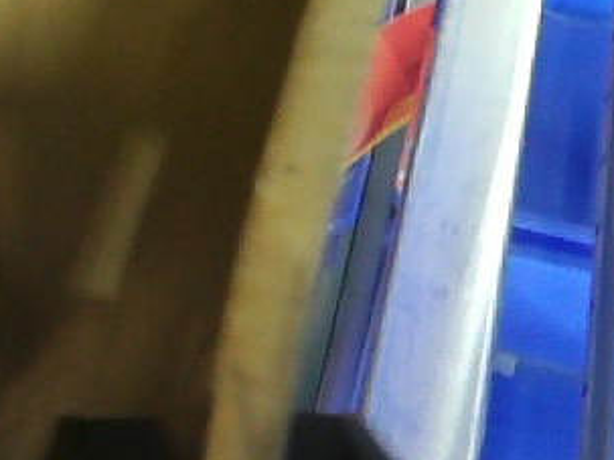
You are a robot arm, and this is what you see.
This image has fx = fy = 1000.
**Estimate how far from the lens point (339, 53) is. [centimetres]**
approximately 8.3 centimeters

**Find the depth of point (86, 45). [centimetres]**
approximately 25.6 centimeters

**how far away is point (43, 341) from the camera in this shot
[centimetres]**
approximately 22.1 centimeters

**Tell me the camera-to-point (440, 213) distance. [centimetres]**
approximately 34.6 centimeters

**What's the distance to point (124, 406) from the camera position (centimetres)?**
approximately 21.4 centimeters

